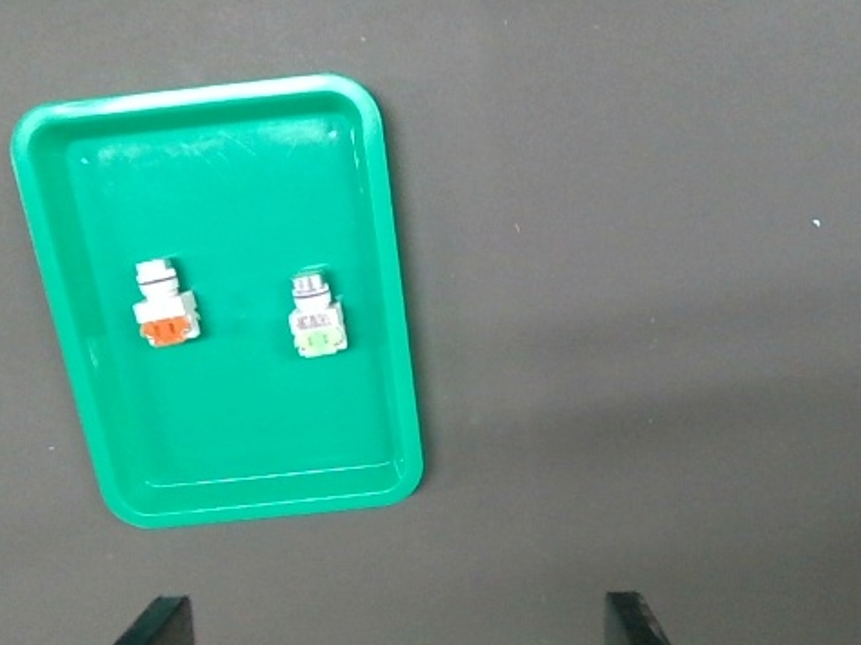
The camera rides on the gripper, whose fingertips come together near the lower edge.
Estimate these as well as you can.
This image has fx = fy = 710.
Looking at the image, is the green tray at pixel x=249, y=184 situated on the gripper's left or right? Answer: From what I can see, left.
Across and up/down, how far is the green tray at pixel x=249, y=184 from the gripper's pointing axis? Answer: Go 139 mm to the left and 173 mm up.
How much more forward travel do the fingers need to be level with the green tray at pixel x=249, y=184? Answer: Looks like 382 mm.
